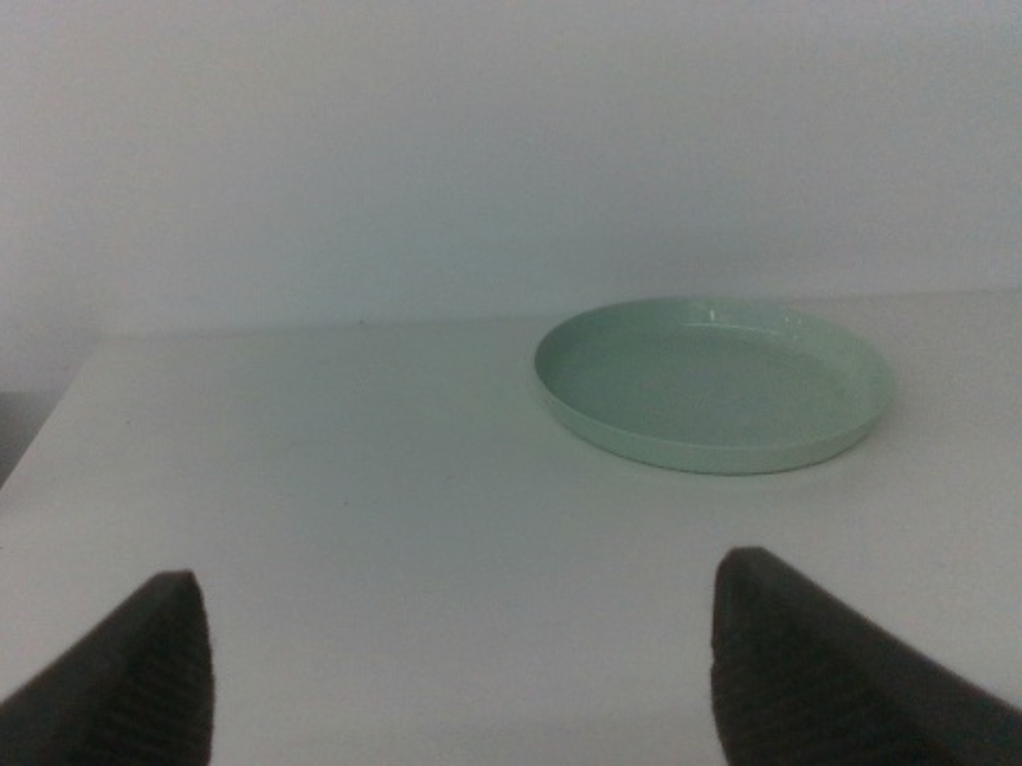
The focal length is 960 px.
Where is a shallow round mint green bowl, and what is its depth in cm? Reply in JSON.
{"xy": [714, 381], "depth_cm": 54.8}
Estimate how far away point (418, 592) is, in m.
0.40
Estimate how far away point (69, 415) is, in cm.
55.9
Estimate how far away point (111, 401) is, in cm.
57.8
